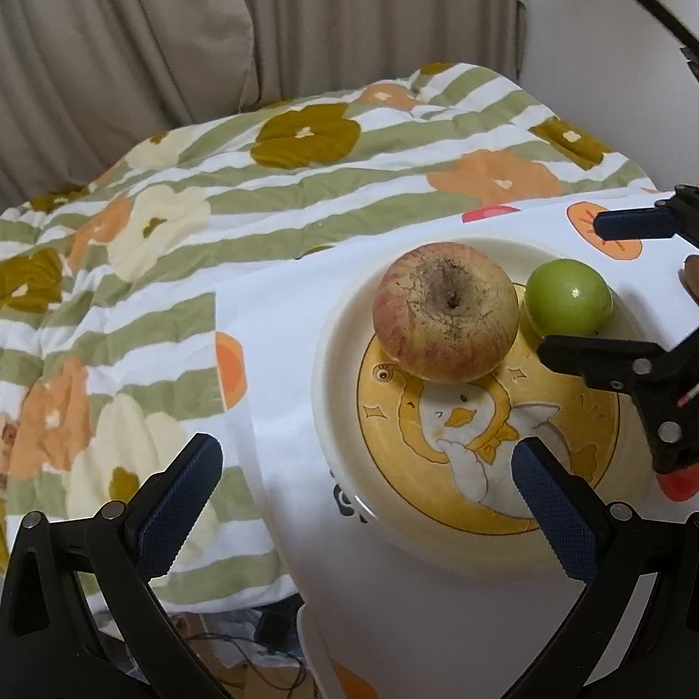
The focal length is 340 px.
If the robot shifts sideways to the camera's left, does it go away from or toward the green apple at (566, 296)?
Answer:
Away from
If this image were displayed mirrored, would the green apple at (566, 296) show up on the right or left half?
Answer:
Left
